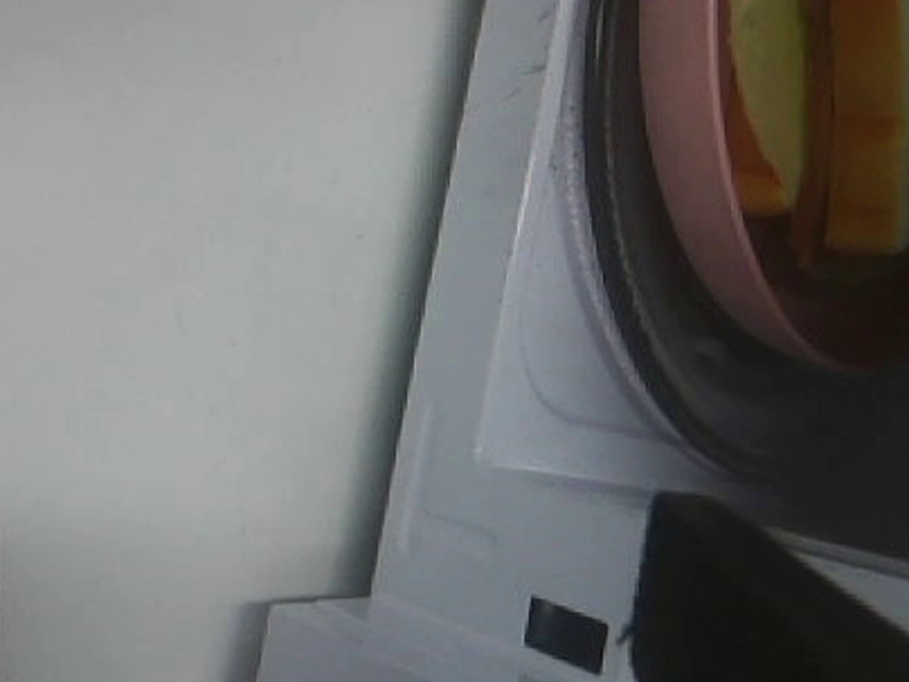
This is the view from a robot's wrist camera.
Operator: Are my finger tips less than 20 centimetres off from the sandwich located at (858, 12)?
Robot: no
